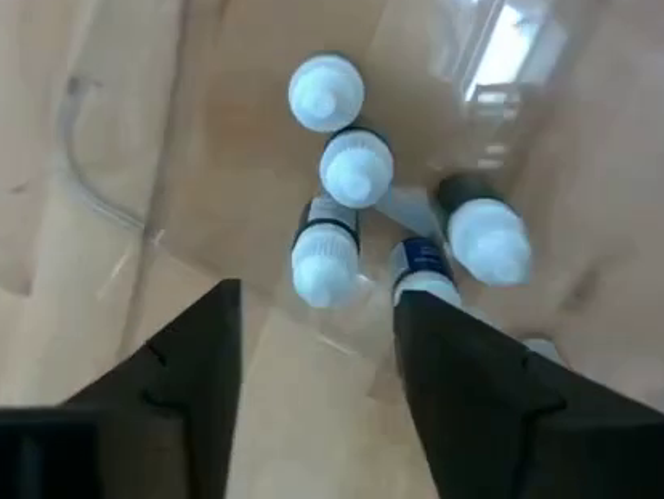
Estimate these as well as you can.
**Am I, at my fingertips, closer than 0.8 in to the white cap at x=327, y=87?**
nope

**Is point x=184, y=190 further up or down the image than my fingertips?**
up

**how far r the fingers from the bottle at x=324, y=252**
0.025 m

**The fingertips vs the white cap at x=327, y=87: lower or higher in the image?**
lower

